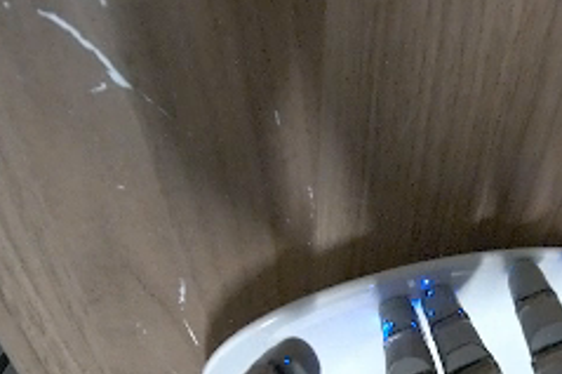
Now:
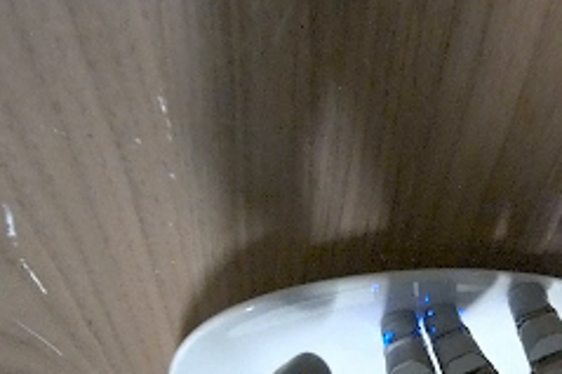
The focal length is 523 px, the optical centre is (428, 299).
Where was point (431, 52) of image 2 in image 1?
[509, 131]
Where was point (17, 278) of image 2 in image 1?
[170, 335]
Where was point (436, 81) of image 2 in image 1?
[511, 151]
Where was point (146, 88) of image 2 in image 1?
[291, 181]
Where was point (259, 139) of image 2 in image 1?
[371, 209]
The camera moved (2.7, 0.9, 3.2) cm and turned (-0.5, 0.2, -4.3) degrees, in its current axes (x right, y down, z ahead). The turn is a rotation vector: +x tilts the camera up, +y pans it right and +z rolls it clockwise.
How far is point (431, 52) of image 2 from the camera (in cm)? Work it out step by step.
Match in image 1: (509, 131)
Lens distortion: small, but non-square pixels can throw off triangulation
Depth by eye ≈ 12.9 cm
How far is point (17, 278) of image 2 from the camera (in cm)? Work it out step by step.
Match in image 1: (170, 335)
Lens distortion: small
With the camera's turn undone = (170, 335) rotated by (0.5, -0.2, 4.3) degrees = (166, 311)
Disparity in x = 166 - 17 = 149 px
Pixels from centre = 166 - 428 = -262 px
Depth = (focal length * move right - pixels from centre * move ahead) / disparity = (523 * 2.7 - (-262) * 3.2) / 149 = (1412.1 - (-838.4)) / 149 = 2250.5 / 149 = 15.1 cm
